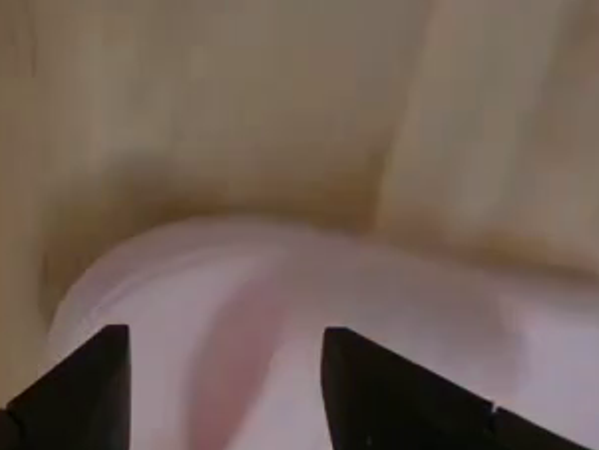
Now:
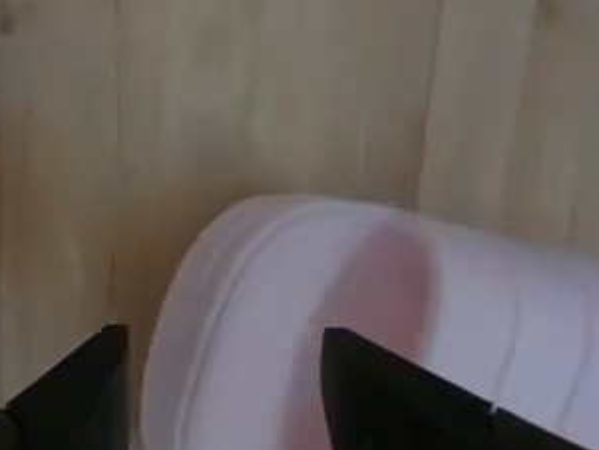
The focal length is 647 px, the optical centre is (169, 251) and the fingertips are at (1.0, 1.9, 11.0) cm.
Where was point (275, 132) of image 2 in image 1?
[205, 163]
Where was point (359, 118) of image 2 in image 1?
[303, 149]
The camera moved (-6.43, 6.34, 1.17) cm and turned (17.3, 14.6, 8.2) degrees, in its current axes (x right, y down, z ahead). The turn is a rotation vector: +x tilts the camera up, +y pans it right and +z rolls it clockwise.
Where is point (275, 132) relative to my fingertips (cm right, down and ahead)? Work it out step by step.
In image 1: (205, 163)
Lens distortion: small
Corrected for the turn = (205, 163) rotated by (-17.3, -14.6, -8.2) degrees = (38, 368)
Shift in x = 38 - 275 = -237 px
Pixels from centre = 38 - 169 = -131 px
Depth = (focal length · move right - pixels from centre · move ahead) / shift = (647 · (-6.43) - (-131) · 1.17) / (-237) = (-4160.21 - (-153.27)) / (-237) = -4006.94 / (-237) = 16.9 cm
Right of the camera = (x - centre x) · depth / focal length = (275 - 169) · 16.9 / 647 = 2.8 cm
Down from the camera = (y - centre y) · depth / focal length = (132 - 251) · 16.9 / 647 = -3.1 cm
Offset = (right, down, depth) - fingertips = (2.8, -3.1, 16.9) - (1.0, 1.9, 11.0) = (1.8, -5.0, 5.9) cm
Is that point where the fingertips would close? no
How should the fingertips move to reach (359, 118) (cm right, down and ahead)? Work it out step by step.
In image 1: (303, 149)
Lens distortion: small
Corrected for the turn = (303, 149) rotated by (-17.3, -14.6, -8.2) degrees = (134, 340)
Shift in x = 134 - 359 = -225 px
Pixels from centre = 134 - 169 = -35 px
Depth = (focal length · move right - pixels from centre · move ahead) / shift = (647 · (-6.43) - (-35) · 1.17) / (-225) = (-4160.21 - (-40.95)) / (-225) = -4119.26 / (-225) = 18.3 cm
Right of the camera = (x - centre x) · depth / focal length = (359 - 169) · 18.3 / 647 = 5.4 cm
Down from the camera = (y - centre y) · depth / focal length = (118 - 251) · 18.3 / 647 = -3.8 cm
Offset = (right, down, depth) - fingertips = (5.4, -3.8, 18.3) - (1.0, 1.9, 11.0) = (4.4, -5.7, 7.3) cm
Is that point where the fingertips would close? no
